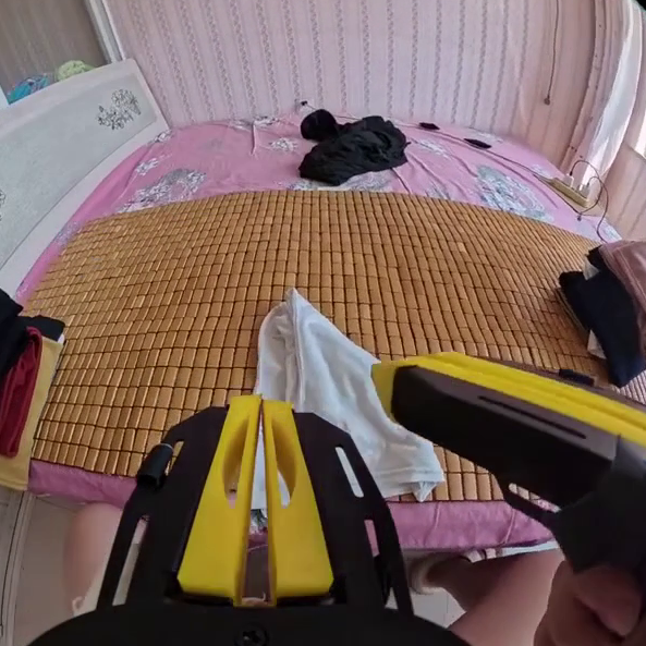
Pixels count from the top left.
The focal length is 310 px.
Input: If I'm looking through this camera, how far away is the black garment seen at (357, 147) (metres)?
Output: 0.934 metres.
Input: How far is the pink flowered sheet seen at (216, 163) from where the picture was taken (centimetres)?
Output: 104.0 centimetres.
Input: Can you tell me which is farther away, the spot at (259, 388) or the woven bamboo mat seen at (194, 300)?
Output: The woven bamboo mat seen at (194, 300).
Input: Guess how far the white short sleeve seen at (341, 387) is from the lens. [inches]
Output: 16.1 inches.
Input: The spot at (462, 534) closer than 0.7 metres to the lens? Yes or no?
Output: Yes.
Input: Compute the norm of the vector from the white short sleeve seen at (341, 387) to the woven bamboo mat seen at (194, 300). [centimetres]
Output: 33.5 centimetres.
